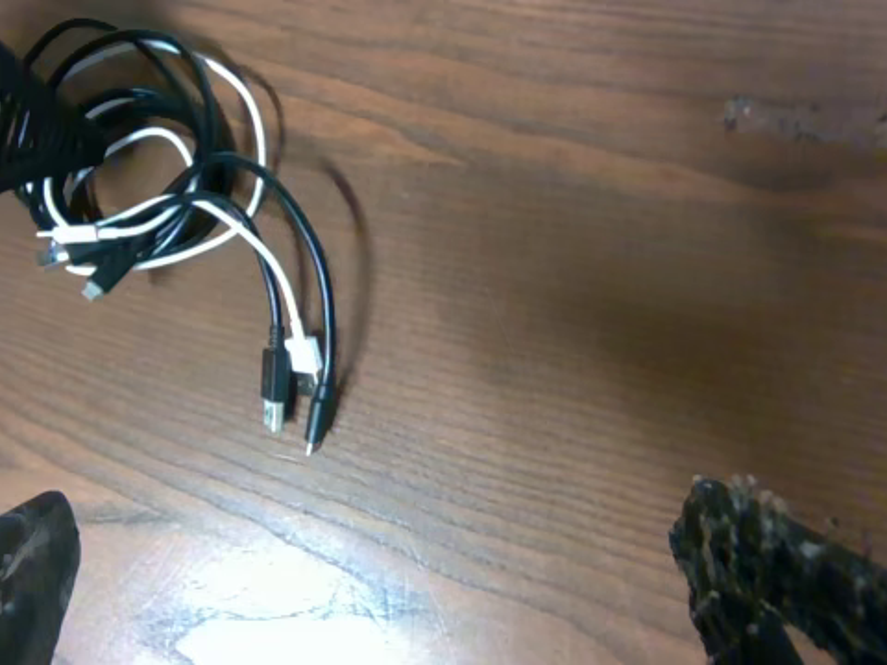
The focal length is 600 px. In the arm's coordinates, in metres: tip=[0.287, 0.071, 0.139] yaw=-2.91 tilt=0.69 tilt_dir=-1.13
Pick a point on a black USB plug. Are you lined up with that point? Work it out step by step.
Black USB plug: at (278, 361)
Spot straight below the gripper: (429, 508)
Gap right in the picture ≈ -0.059 m
Gap up in the picture ≈ 0.057 m
Picture right, in the arm's axes = (cos(yaw), sin(yaw)) = (cos(-2.91), sin(-2.91)) = (-0.973, -0.230)
Picture up, in the arm's axes = (-sin(yaw), cos(yaw)) = (0.230, -0.973)
Move = gap right · picture right + gap up · picture up = -0.059 · (-0.973, -0.230) + 0.057 · (0.230, -0.973) = (0.071, -0.042) m
Goal = tip + move = (0.287, 0.071) + (0.071, -0.042) = (0.358, 0.029) m
Length of the move = √(0.071² + (-0.042)²) = 0.082 m
Lined up (within 0.02 m)? 0.082 ≥ 0.02, so no
